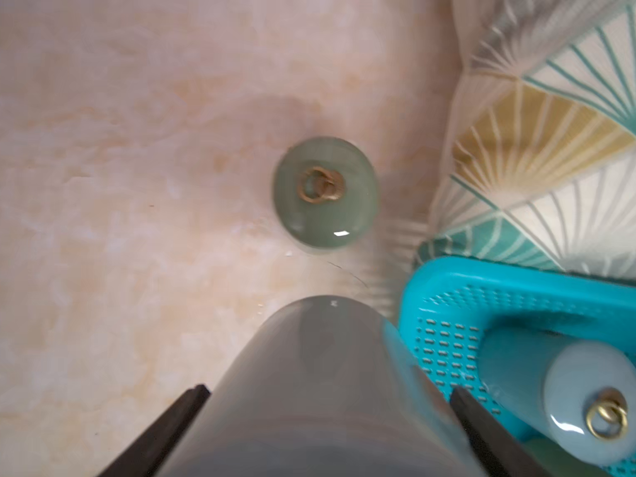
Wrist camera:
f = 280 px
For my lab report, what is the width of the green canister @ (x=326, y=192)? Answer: About 7.7 centimetres, judging by the image.
